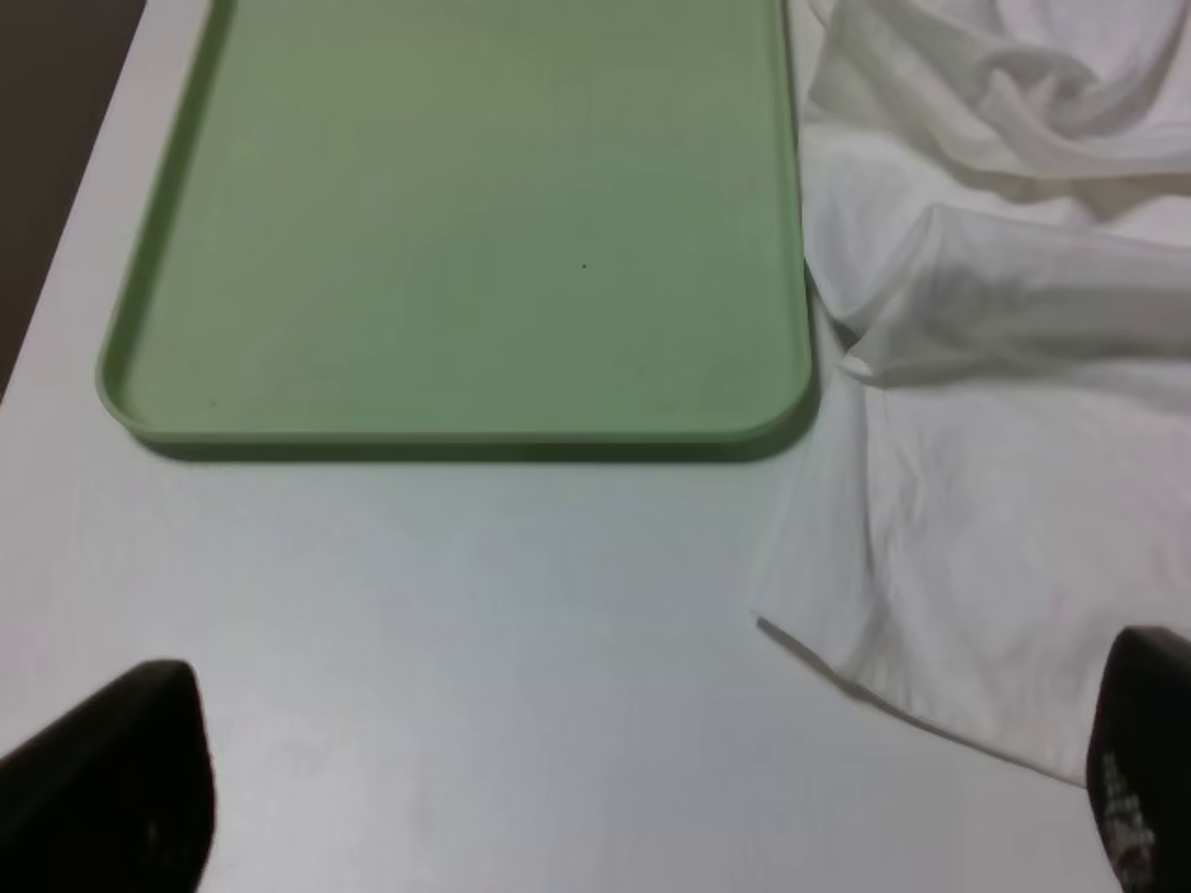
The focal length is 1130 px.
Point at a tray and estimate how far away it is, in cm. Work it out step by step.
Location: (466, 224)
Opposite edges: (142, 229), (801, 229)
Apparent size = 801 - 142 = 659 px
Actual size ≈ 26.6 cm
Depth = focal length × actual size / apparent size = 1130 × 26.6 / 659 = 45.6 cm
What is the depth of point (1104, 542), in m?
0.38
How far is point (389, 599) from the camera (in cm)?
38.2
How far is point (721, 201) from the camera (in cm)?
46.5
